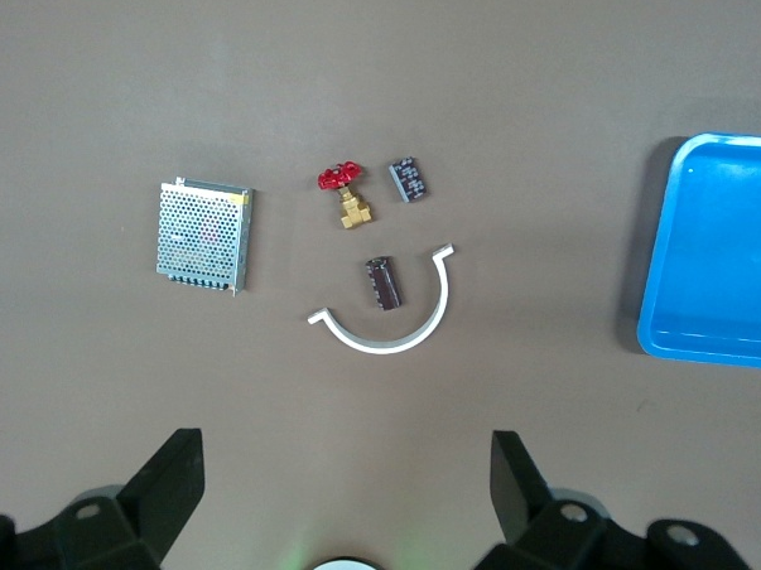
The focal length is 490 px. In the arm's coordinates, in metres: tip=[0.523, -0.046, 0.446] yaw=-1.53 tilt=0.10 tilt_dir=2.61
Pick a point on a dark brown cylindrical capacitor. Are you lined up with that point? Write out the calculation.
Dark brown cylindrical capacitor: pixel (380, 270)
Going straight down, the gripper lands at: (388, 262)
Gap right in the image ≈ -0.009 m
Gap up in the image ≈ -0.009 m
Image right, in the arm's axes = (cos(yaw), sin(yaw)) = (cos(-1.53), sin(-1.53)) = (0.041, -0.999)
Image up, in the arm's axes = (-sin(yaw), cos(yaw)) = (0.999, 0.041)
Move = gap right × image right + gap up × image up = -0.009 × (0.041, -0.999) + (-0.009) × (0.999, 0.041) = (-0.009, 0.009) m
New position = tip + move = (0.523, -0.046) + (-0.009, 0.009) = (0.514, -0.037) m
Length of the move = √((-0.009)² + 0.009²) = 0.013 m
Lined up (within 0.02 m)? 0.013 < 0.02, so yes
